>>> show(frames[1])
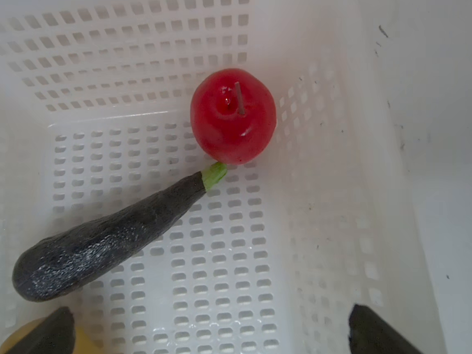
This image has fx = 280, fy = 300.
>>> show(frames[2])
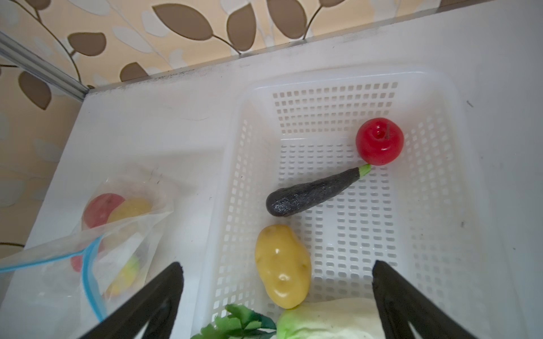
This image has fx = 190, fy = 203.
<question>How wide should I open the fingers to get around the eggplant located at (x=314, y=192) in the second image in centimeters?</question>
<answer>About 3.1 centimeters</answer>
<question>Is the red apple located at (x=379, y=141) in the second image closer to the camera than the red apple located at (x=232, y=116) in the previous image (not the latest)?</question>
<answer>No</answer>
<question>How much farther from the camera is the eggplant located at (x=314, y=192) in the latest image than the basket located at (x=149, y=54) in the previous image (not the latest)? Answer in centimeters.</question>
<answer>7.6 centimeters</answer>
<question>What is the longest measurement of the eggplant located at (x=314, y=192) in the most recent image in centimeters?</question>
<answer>About 13.7 centimeters</answer>
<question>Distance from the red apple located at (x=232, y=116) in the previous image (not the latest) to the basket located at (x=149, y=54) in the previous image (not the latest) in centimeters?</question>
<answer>About 7.0 centimeters</answer>
